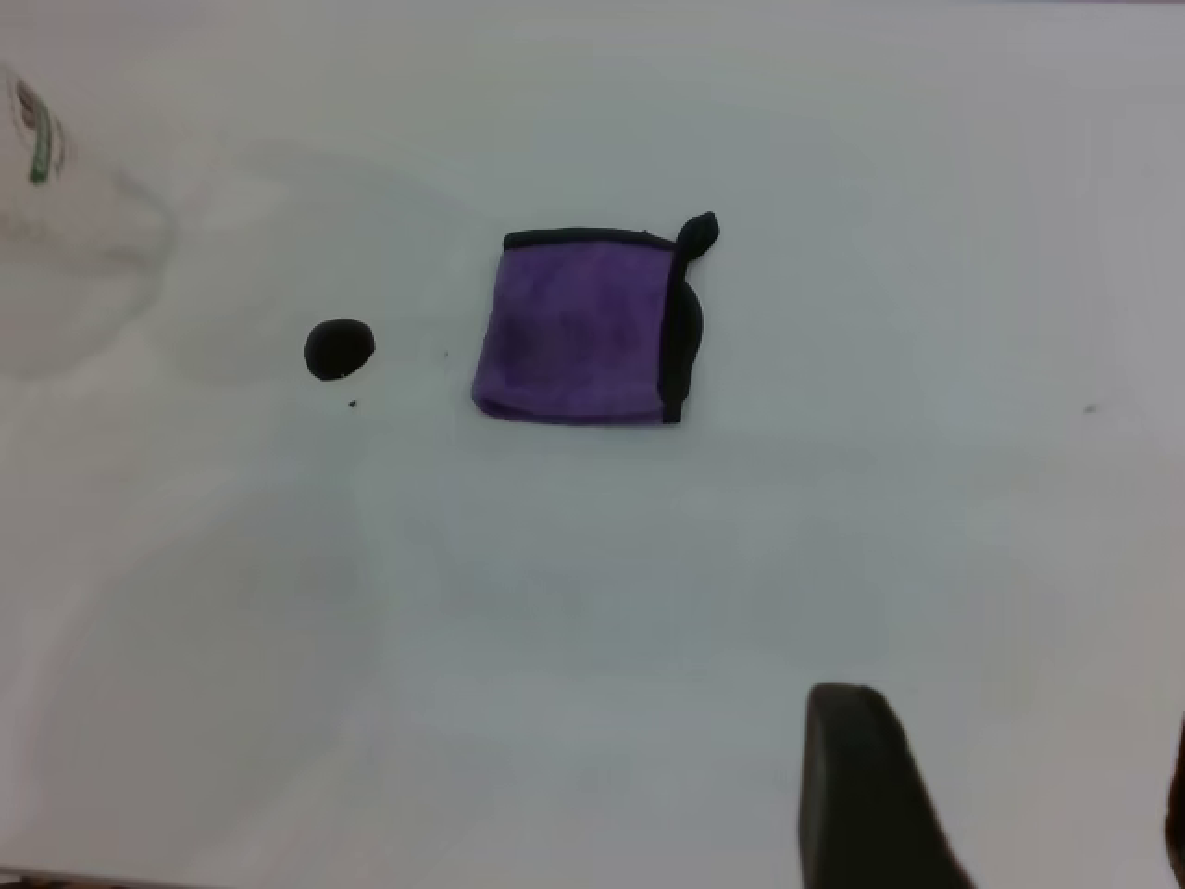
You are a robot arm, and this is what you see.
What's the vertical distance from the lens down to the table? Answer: 47.6 centimeters
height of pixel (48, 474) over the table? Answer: 0.0 centimeters
